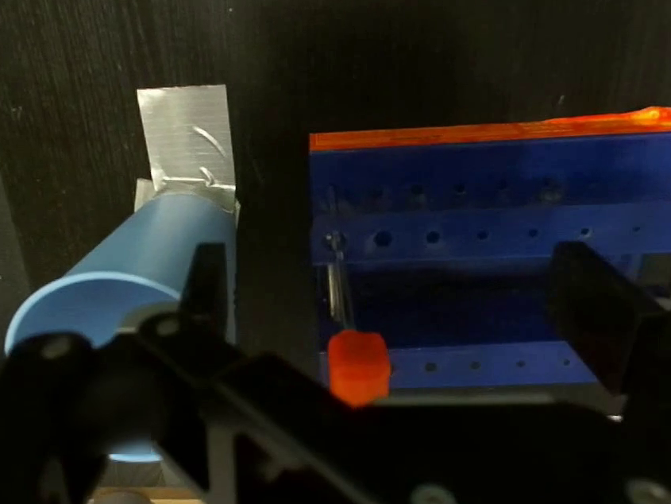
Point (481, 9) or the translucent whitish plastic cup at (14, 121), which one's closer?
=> not found
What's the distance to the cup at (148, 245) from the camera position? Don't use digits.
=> twenty-three centimetres
